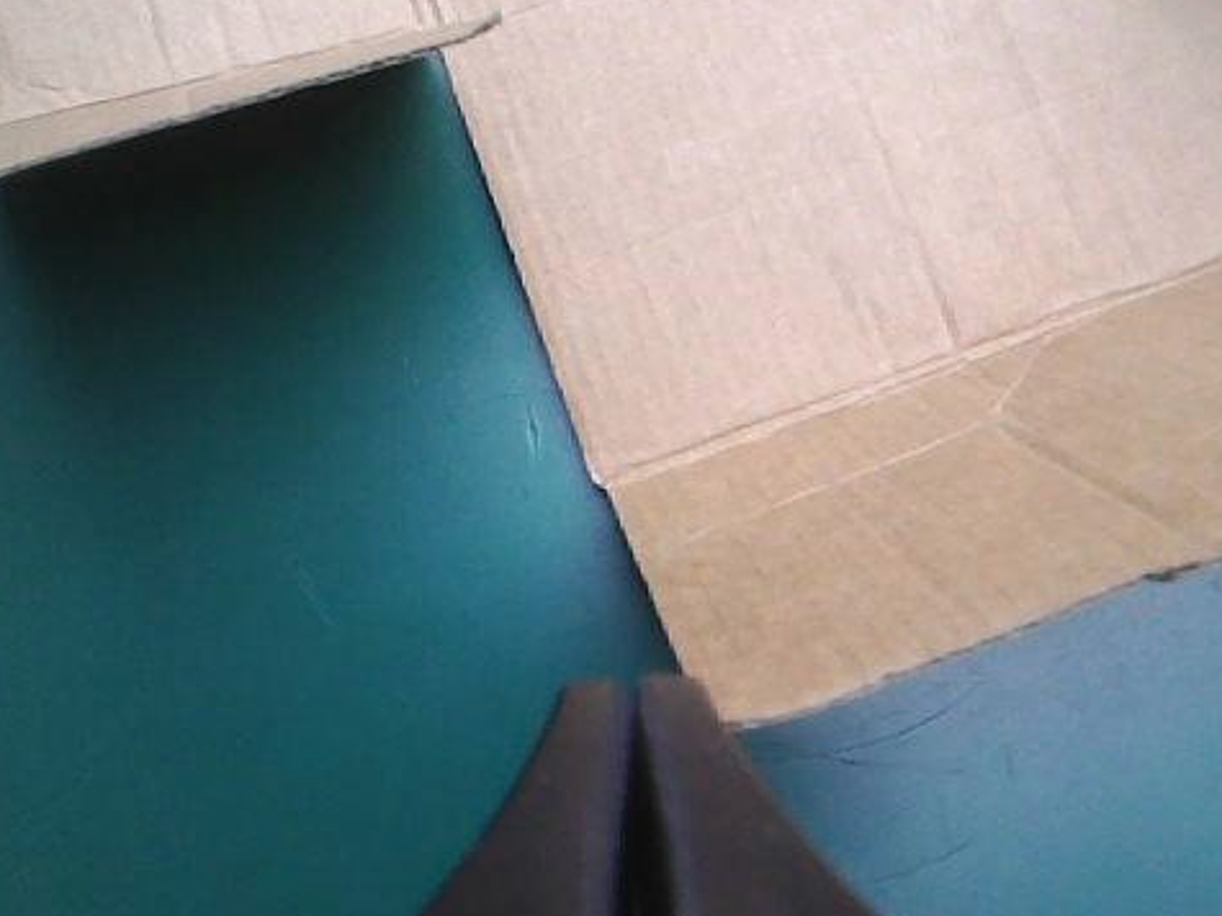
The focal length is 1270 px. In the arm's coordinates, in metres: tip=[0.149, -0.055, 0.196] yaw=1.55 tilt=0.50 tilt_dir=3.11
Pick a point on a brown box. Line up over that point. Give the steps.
Brown box: pixel (937, 219)
Going straight down, the gripper lands at: (628, 695)
Error right in the image ≈ 0.063 m
Error up in the image ≈ 0.089 m
Image right, in the arm's axes = (cos(yaw), sin(yaw)) = (cos(1.55), sin(1.55)) = (0.021, 1.000)
Image up, in the arm's axes = (-sin(yaw), cos(yaw)) = (-1.000, 0.021)
Move = error right × image right + error up × image up = 0.063 × (0.021, 1.000) + 0.089 × (-1.000, 0.021) = (-0.088, 0.065) m
Goal = tip + move = (0.149, -0.055) + (-0.088, 0.065) = (0.061, 0.010) m
Length of the move = √((-0.088)² + 0.065²) = 0.109 m
Lined up already (within 0.02 m)? 0.109 ≥ 0.02, so no
